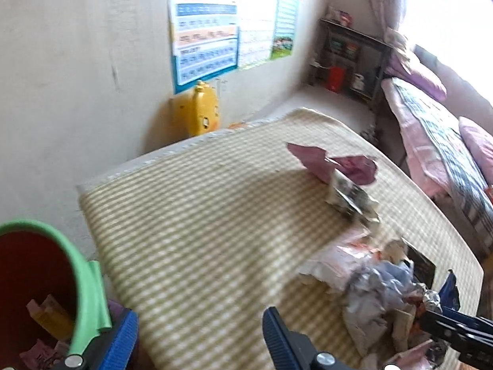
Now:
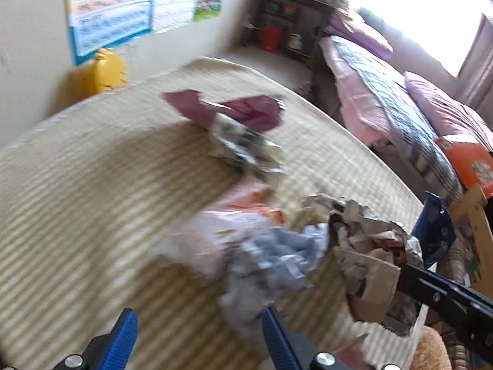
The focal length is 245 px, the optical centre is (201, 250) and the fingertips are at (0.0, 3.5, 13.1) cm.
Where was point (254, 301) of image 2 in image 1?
[372, 309]
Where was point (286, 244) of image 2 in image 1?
[389, 272]
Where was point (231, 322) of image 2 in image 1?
[349, 326]
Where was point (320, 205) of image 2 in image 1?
[401, 248]
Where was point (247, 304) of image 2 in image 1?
[367, 312]
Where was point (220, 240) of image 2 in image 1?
[349, 268]
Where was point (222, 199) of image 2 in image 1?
[344, 239]
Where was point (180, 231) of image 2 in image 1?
[322, 259]
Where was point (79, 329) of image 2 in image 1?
[235, 327]
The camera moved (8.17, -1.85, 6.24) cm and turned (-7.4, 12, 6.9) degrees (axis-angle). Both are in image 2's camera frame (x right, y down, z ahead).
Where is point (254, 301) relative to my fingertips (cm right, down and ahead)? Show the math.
In image 1: (372, 309)
Lens distortion: too large to triangulate
Depth: about 13.9 cm
Right of the camera = (x - centre x) * depth / focal length = (254 - 201) * 13.9 / 245 = 3.0 cm
Down from the camera = (y - centre y) * depth / focal length = (301 - 250) * 13.9 / 245 = 2.9 cm
From the fingertips = (right, down, depth) - fingertips = (3.0, 2.9, 13.9) - (0.0, 3.5, 13.1) = (3.0, -0.6, 0.8) cm
Would closing now pinch that exact spot? maybe
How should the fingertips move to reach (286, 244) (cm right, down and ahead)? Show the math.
In image 1: (389, 272)
Lens distortion: too large to triangulate
Depth: about 14.3 cm
Right of the camera: about 5.2 cm
Down from the camera: about -0.3 cm
From the fingertips = (right, down, depth) - fingertips = (5.2, -0.3, 14.3) - (0.0, 3.5, 13.1) = (5.2, -3.8, 1.2) cm
Would closing now pinch that exact spot? no
